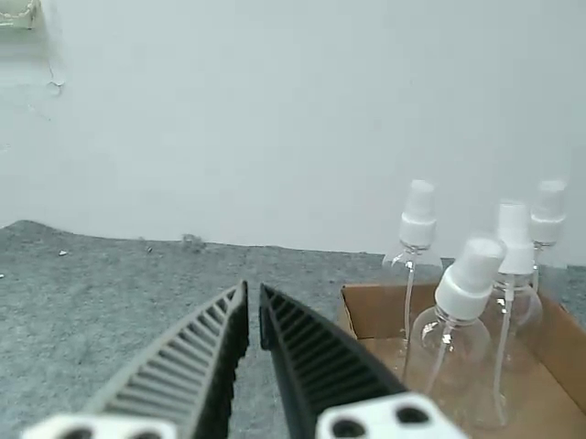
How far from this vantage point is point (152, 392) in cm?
8.4

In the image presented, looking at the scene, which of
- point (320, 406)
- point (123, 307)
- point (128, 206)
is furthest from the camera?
point (128, 206)

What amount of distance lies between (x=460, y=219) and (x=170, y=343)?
51.4 cm

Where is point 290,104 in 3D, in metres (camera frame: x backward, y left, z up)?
(-0.506, 0.003, 0.145)

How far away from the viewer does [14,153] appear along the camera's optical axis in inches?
23.50

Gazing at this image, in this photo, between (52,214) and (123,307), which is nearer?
(123,307)

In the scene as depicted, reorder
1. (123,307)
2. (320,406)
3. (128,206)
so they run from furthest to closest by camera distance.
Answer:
(128,206), (123,307), (320,406)

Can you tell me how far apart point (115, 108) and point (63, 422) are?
0.541 meters

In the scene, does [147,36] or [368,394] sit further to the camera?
[147,36]

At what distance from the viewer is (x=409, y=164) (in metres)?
0.520

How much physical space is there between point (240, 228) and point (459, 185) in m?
0.304

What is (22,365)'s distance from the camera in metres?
0.360

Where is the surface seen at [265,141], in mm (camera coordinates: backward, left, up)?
(-536, 35, 106)

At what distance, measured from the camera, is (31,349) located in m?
0.377

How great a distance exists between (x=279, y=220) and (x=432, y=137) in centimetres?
23.2

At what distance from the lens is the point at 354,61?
0.469 m

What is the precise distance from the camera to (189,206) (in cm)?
60.2

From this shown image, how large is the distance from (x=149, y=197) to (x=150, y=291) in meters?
0.190

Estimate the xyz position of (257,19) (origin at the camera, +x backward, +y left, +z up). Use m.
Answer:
(-0.463, 0.039, 0.227)

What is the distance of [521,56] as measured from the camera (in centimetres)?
43.6

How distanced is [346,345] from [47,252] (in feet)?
1.795

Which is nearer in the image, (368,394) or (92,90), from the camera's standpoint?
(368,394)

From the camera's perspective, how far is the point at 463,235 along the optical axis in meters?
0.558
